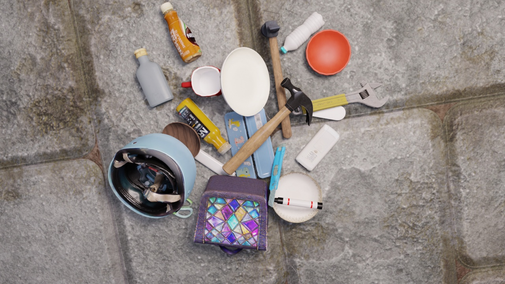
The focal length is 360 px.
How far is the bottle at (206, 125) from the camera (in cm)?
103.1
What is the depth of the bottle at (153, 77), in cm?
102.4
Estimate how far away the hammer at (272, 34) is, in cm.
99.0
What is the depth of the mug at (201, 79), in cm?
99.4
